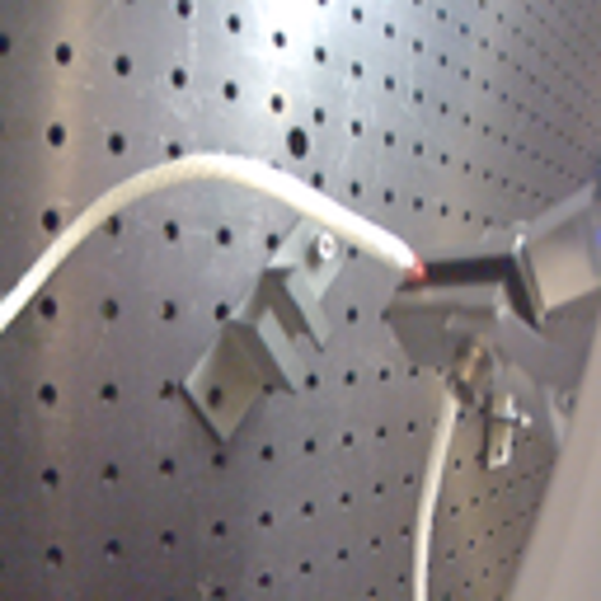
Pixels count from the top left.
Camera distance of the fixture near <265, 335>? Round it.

Roughly 19 cm

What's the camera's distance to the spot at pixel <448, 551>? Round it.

Roughly 32 cm

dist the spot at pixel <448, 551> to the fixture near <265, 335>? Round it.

Roughly 21 cm

